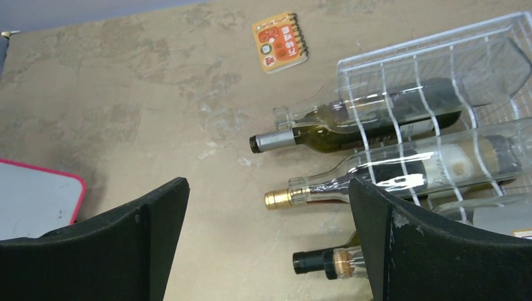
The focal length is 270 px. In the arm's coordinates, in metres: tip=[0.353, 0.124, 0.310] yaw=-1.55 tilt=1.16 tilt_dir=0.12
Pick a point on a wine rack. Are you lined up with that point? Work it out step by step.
Wine rack: at (436, 56)
Spot straight below the gripper: (302, 205)
Gap right in the picture ≈ 0.165 m
Gap up in the picture ≈ 0.172 m
Picture right, in the arm's axes = (cos(yaw), sin(yaw)) = (cos(-1.55), sin(-1.55)) = (0.021, -1.000)
Picture up, in the arm's axes = (-sin(yaw), cos(yaw)) = (1.000, 0.021)
Move = gap right · picture right + gap up · picture up = 0.165 · (0.021, -1.000) + 0.172 · (1.000, 0.021) = (0.175, -0.161) m
Target = tip + move = (0.353, 0.124) + (0.175, -0.161) = (0.528, -0.037) m
Length of the move = √(0.175² + (-0.161)²) = 0.238 m
Lined up (within 0.02 m)? 0.238 ≥ 0.02, so no
